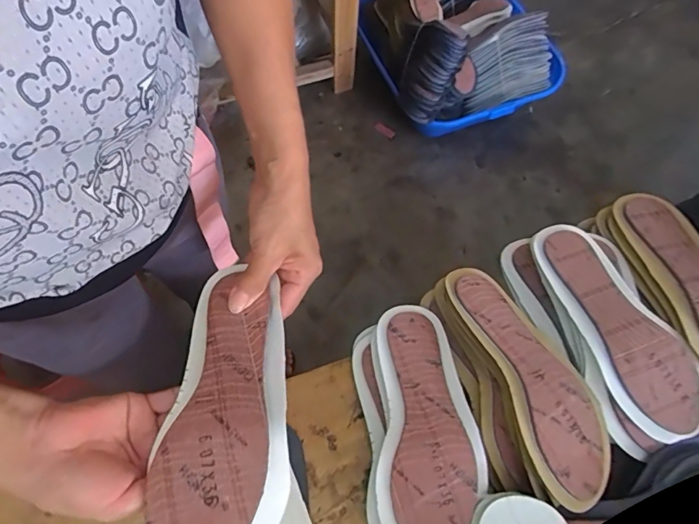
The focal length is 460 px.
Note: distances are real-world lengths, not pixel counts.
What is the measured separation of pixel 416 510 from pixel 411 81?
1.192 m

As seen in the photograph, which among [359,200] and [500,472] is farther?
[359,200]

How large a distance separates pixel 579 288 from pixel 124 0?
494 mm

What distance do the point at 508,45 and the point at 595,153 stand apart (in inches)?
20.89

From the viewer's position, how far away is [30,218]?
0.622ft

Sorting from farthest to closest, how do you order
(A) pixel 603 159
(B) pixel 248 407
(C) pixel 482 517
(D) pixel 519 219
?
1. (A) pixel 603 159
2. (D) pixel 519 219
3. (C) pixel 482 517
4. (B) pixel 248 407

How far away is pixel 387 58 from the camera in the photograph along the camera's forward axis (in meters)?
1.556

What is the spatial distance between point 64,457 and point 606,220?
600 millimetres

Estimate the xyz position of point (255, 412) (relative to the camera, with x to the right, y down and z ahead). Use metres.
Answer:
(-0.066, 0.104, 0.311)

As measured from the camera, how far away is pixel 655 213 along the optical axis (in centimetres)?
56.4

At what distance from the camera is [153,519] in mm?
280

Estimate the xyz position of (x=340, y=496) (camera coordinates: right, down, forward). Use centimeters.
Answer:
(-1.0, 23.9, 46.5)

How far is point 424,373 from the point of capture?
18.77 inches

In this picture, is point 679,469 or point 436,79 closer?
point 679,469

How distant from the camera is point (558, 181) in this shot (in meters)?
1.546

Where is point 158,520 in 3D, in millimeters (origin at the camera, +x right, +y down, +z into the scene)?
(-121, 164, 279)

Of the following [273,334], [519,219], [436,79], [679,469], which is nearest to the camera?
[273,334]

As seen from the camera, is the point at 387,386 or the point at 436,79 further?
the point at 436,79

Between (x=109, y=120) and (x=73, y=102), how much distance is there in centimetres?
2.7

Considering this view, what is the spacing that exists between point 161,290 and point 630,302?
2.222ft

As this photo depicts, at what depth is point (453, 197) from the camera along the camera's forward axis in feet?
4.795

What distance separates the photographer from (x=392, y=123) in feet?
5.297

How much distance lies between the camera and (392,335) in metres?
0.497
